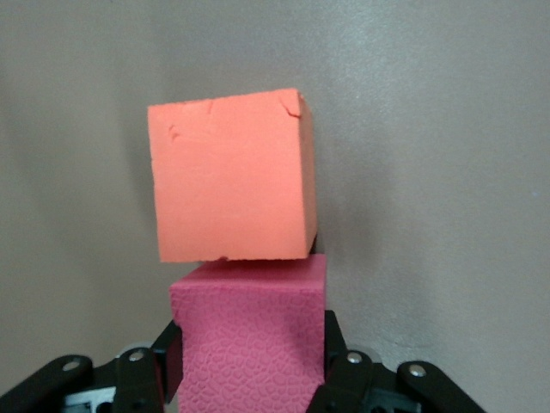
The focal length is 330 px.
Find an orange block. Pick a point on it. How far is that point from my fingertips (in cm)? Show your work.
Where the fingertips would meet: pixel (256, 336), depth: about 16.4 cm
Orange block: pixel (231, 185), depth: about 12.5 cm
Forward = object depth - fingertip depth = 12.5 - 16.4 = -3.9 cm
Right of the fingertips: about -0.7 cm
Down from the fingertips: about -7.2 cm
Total distance = sqrt(forward^2 + right^2 + down^2) = sqrt((-3.9)^2 + (-0.7)^2 + (-7.2)^2) = 8.2 cm
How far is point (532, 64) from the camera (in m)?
0.153
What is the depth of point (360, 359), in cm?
11.3
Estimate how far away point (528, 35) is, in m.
0.152
